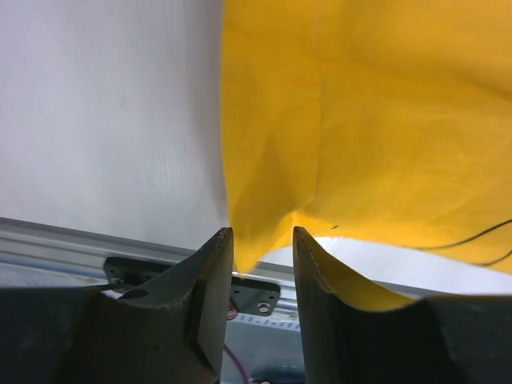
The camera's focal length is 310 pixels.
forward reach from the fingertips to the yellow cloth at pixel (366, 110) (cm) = 6.1
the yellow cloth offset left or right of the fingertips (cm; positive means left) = -5.6
